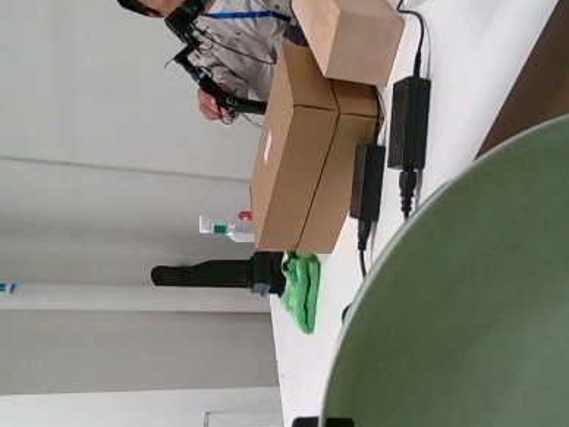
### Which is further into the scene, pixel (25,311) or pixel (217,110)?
pixel (25,311)

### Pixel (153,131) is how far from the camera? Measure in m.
2.17

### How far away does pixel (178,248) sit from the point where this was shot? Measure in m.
2.55

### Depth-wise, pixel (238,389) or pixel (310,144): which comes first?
pixel (310,144)

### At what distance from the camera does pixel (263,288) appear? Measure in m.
1.28

